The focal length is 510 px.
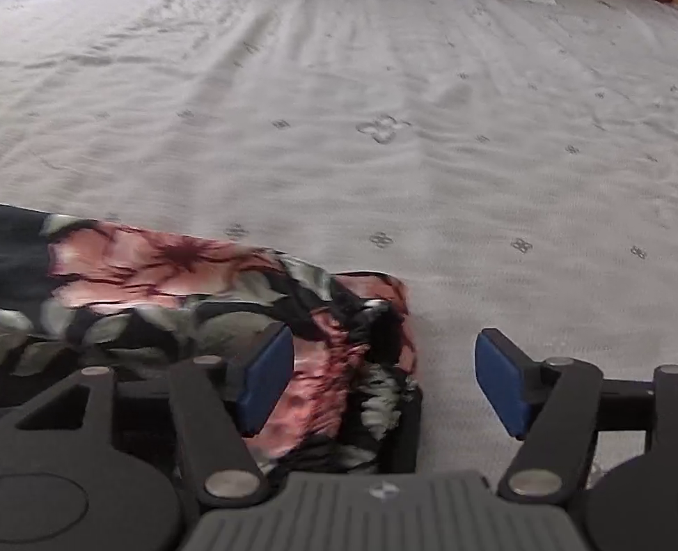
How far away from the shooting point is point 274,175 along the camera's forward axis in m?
0.351

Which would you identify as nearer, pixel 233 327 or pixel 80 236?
pixel 233 327

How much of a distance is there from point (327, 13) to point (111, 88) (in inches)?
16.49

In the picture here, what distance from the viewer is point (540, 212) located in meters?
0.332

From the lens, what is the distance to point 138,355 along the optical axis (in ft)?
0.672

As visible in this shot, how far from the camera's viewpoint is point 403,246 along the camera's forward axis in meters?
0.296

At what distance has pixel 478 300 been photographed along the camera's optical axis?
0.864ft

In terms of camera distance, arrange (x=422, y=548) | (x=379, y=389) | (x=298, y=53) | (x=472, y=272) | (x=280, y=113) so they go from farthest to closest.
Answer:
(x=298, y=53) → (x=280, y=113) → (x=472, y=272) → (x=379, y=389) → (x=422, y=548)

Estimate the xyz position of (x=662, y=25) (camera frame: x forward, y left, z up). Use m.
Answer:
(0.894, -0.714, 0.538)

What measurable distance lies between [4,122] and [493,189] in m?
0.445

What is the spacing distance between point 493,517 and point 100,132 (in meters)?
0.432

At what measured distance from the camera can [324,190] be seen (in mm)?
338

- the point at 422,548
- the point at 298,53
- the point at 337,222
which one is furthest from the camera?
the point at 298,53

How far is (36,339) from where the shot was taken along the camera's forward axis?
0.635 feet

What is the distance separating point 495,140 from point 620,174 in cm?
11.1

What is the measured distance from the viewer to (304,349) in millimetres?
209

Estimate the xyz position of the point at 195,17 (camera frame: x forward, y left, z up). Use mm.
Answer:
(711, 230, 387)

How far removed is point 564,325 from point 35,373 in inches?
9.80

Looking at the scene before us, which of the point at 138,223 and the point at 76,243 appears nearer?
the point at 76,243

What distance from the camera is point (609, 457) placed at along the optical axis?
178 millimetres

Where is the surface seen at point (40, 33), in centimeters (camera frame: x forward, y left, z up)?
(67.1, 49.2, 36.4)

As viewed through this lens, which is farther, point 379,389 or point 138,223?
point 138,223

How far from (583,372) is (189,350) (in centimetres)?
16.3
